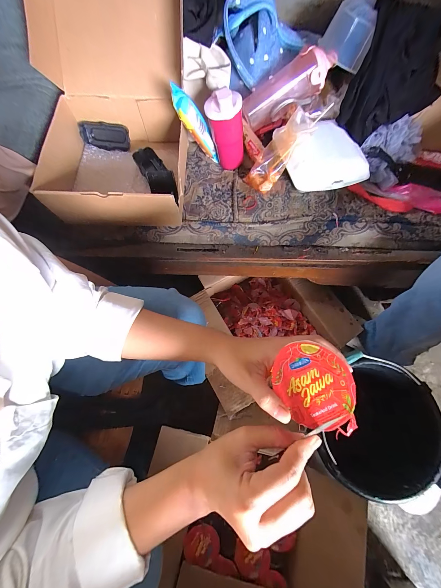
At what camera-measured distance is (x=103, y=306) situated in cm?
28.0

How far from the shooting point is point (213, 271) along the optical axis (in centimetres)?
58.4

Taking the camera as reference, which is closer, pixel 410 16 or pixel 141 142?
pixel 410 16

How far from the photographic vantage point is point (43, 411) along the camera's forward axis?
23.7cm

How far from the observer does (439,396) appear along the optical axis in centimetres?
71.3

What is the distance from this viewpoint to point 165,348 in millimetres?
272

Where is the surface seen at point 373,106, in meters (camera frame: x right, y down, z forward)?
(0.315, -0.386, 0.475)

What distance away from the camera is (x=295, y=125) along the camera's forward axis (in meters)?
0.482

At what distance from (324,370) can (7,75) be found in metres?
0.818

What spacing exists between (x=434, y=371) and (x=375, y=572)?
563 mm

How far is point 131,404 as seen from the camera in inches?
16.72

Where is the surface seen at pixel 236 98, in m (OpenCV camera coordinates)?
(0.031, -0.390, 0.457)

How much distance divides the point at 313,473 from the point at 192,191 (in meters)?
0.694

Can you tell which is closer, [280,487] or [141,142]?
[280,487]

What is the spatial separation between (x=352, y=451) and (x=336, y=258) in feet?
1.481

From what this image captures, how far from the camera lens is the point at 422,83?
455 mm

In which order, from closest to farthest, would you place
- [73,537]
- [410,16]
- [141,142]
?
1. [73,537]
2. [410,16]
3. [141,142]

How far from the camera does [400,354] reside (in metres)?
0.619

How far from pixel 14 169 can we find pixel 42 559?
556 millimetres

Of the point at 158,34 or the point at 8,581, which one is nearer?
the point at 8,581

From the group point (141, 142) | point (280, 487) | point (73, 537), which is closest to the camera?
point (280, 487)

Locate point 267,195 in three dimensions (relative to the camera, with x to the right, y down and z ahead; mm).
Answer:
(106, -222, 521)

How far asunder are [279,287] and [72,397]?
0.617 meters
